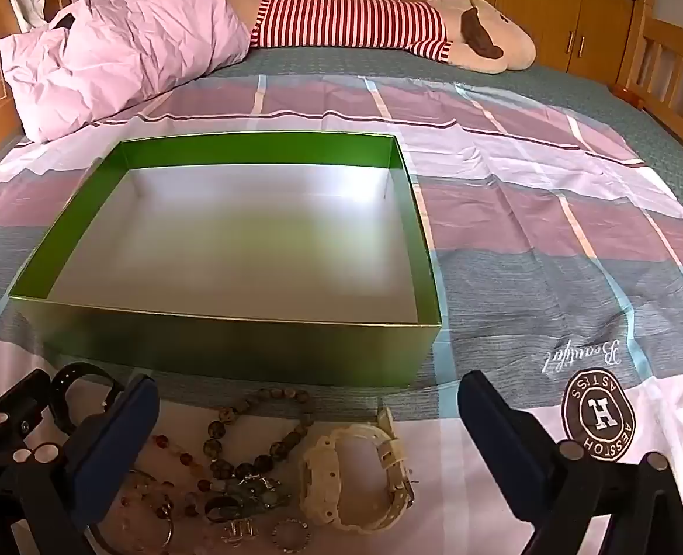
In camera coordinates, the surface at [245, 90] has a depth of 0.561 meters.
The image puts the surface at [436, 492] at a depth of 0.178 meters.
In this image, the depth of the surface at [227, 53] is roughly 0.638 meters.
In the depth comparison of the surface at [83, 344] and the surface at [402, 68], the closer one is the surface at [83, 344].
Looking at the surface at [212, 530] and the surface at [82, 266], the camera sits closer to the surface at [212, 530].
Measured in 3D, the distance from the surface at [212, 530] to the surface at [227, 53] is 0.810 meters.
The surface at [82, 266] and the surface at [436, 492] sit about 0.316 meters from each other.
